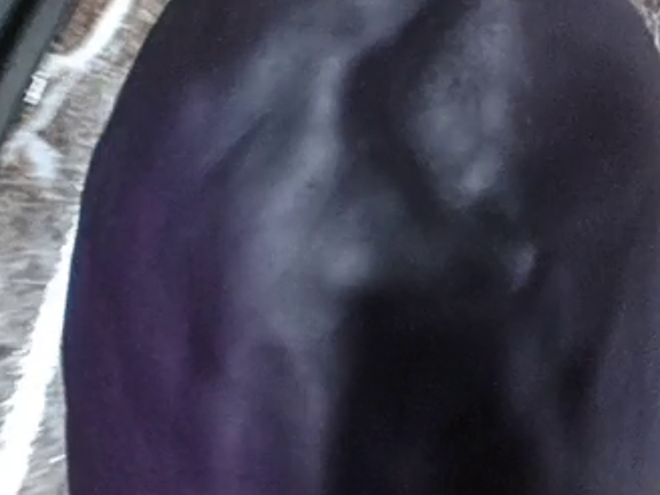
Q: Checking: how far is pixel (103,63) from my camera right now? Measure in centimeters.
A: 18.5 centimeters or so.
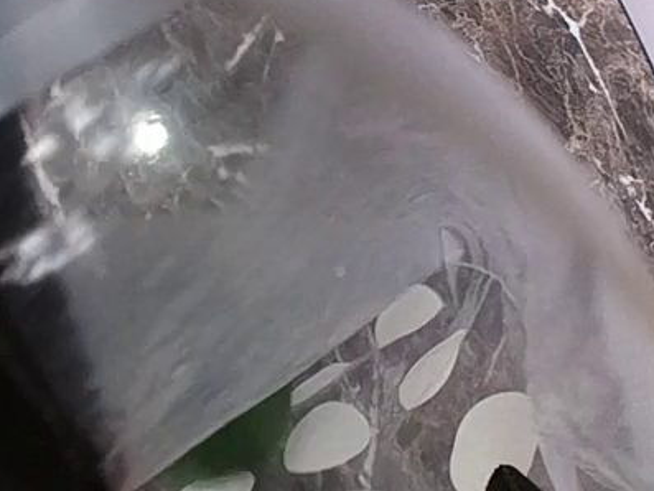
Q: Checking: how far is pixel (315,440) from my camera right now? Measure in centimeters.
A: 28.8 centimeters or so.
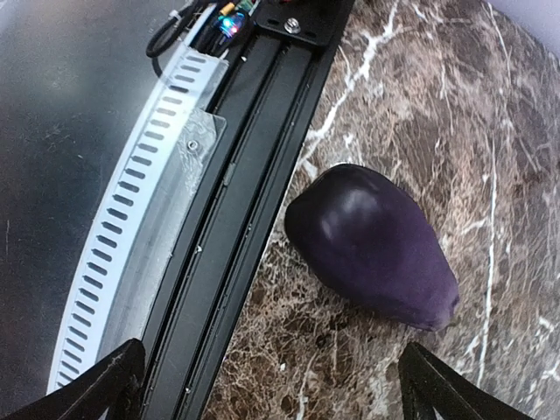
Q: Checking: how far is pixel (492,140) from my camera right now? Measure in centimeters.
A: 24.1 centimeters or so.
